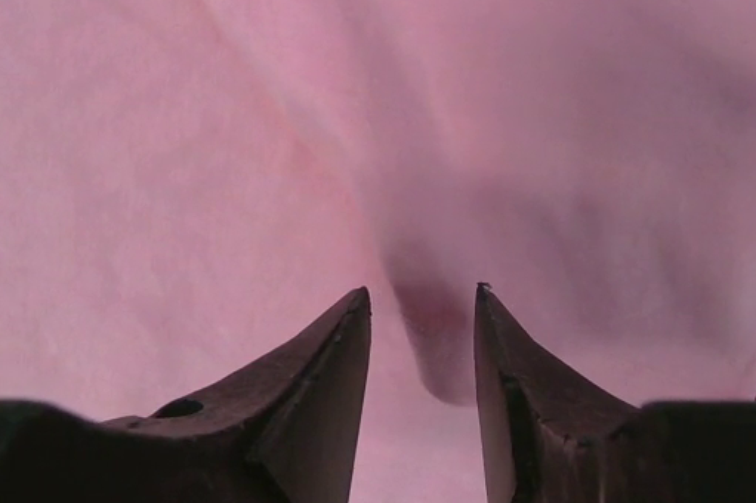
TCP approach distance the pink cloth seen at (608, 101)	0.05 metres
